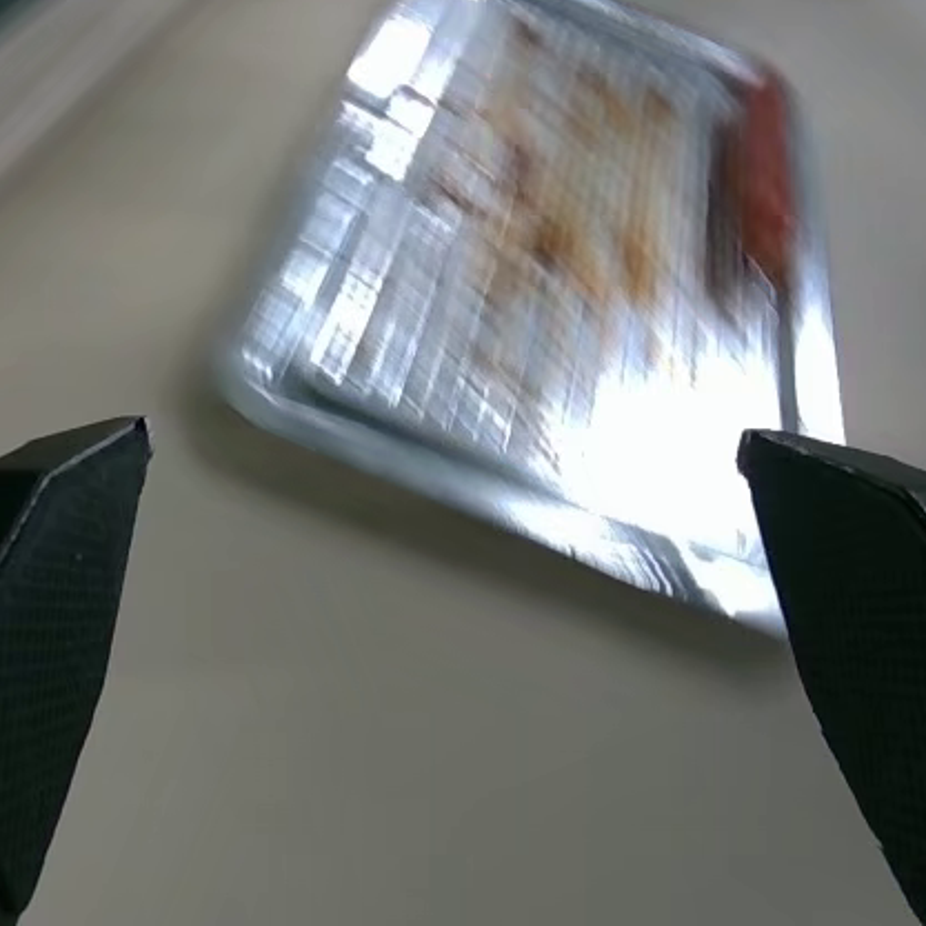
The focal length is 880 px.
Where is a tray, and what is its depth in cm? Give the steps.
Pixel: (542, 287)
Opposite edges: (310, 158), (836, 382)
Size in pixels = √((836 - 310)² + (382 - 158)²) = 572 px
Actual size ≈ 14.7 cm
Distance from the camera = focal length · actual size / size in pixels = 880 · 14.7 / 572 = 22.6 cm
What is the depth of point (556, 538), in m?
0.18
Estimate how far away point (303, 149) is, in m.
0.22
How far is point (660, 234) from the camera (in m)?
0.24
